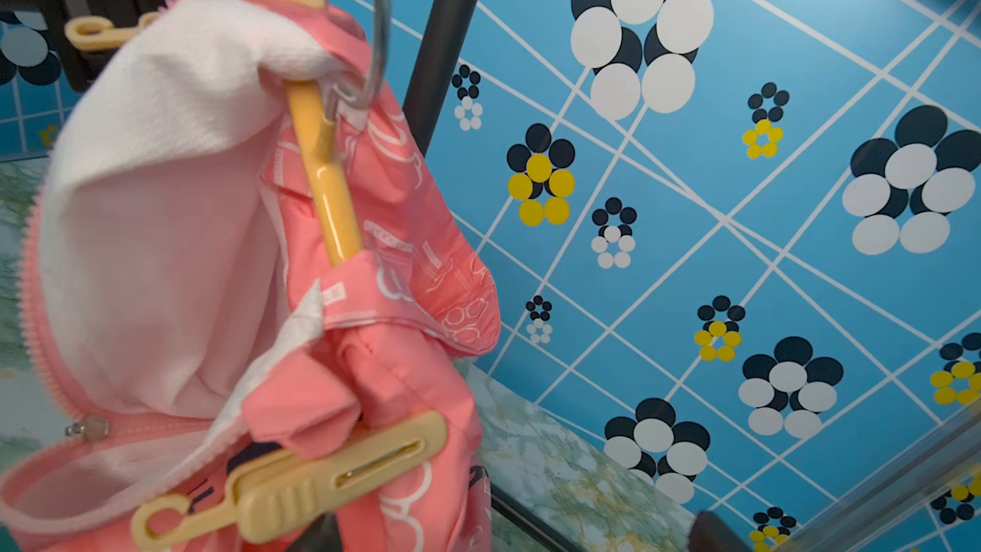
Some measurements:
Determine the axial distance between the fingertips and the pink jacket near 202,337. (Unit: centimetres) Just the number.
9.2
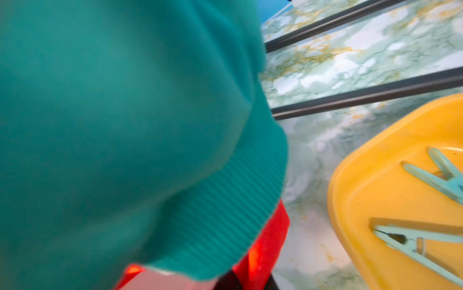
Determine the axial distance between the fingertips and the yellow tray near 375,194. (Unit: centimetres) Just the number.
7.0
